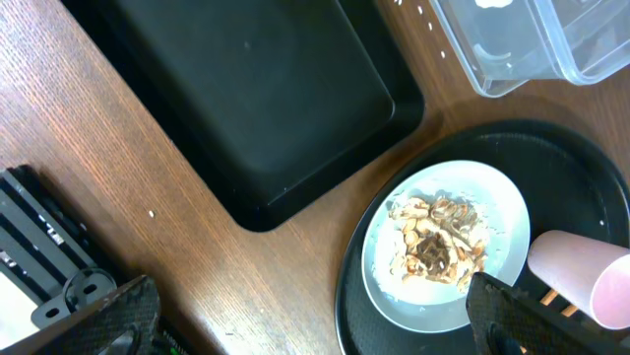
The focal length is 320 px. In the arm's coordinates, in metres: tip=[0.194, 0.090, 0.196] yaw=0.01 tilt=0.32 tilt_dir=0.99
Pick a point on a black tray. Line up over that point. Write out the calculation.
Black tray: at (567, 178)
Going straight down, the gripper lands at: (273, 172)
Offset right in the picture: about 0.327 m
Offset up in the picture: about -0.014 m
Picture right, in the arm's axes = (cos(yaw), sin(yaw)) = (cos(0.01), sin(0.01)) = (1.000, 0.010)
Picture up, in the arm's axes = (-sin(yaw), cos(yaw)) = (-0.010, 1.000)
Move = offset right * picture right + offset up * picture up = 0.327 * (1.000, 0.010) + (-0.014) * (-0.010, 1.000) = (0.327, -0.011) m
Goal = tip + move = (0.194, 0.090) + (0.327, -0.011) = (0.521, 0.079) m
Distance to move = sqrt(0.327^2 + (-0.011)^2) = 0.327 m
Lined up before moving (within 0.02 m)? 0.327 >= 0.02, so no
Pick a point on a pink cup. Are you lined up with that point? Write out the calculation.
Pink cup: at (581, 264)
Going straight down, the gripper lands at: (273, 172)
Offset right in the picture: about 0.287 m
Offset up in the picture: about -0.085 m
Picture right, in the arm's axes = (cos(yaw), sin(yaw)) = (cos(0.01), sin(0.01)) = (1.000, 0.010)
Picture up, in the arm's axes = (-sin(yaw), cos(yaw)) = (-0.010, 1.000)
Move = offset right * picture right + offset up * picture up = 0.287 * (1.000, 0.010) + (-0.085) * (-0.010, 1.000) = (0.288, -0.082) m
Goal = tip + move = (0.194, 0.090) + (0.288, -0.082) = (0.482, 0.008) m
Distance to move = sqrt(0.288^2 + (-0.082)^2) = 0.299 m
Lined up (within 0.02 m)? 0.299 >= 0.02, so no
